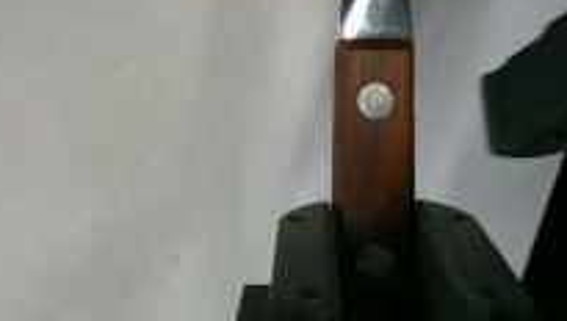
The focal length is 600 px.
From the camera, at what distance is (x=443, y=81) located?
155 mm

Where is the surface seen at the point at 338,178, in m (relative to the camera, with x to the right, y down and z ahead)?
(0.008, 0.003, 0.087)

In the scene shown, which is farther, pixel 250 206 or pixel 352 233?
pixel 250 206

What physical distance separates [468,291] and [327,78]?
3.59 inches

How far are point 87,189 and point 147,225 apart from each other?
0.016m

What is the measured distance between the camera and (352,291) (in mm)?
88

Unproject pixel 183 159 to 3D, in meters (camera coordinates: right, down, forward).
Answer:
(-0.024, 0.000, 0.147)

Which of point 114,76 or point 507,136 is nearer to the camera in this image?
point 507,136

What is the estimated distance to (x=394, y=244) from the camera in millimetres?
87

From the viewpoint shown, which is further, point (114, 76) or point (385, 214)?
point (114, 76)

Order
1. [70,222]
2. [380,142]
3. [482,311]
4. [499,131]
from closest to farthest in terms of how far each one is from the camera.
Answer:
[482,311] < [380,142] < [499,131] < [70,222]

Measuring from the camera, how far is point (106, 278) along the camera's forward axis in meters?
0.144

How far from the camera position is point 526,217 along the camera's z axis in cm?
15.7

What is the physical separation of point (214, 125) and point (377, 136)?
7.0 centimetres

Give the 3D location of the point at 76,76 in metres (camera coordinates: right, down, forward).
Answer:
(-0.048, -0.019, 0.145)

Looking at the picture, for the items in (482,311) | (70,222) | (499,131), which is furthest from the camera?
(70,222)

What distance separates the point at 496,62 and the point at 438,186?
0.119 feet

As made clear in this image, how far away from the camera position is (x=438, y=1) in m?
0.156

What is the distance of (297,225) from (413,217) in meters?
0.017

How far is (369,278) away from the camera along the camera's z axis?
87mm

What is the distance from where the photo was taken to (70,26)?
0.146 m

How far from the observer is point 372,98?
0.282 feet

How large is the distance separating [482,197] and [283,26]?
0.222ft
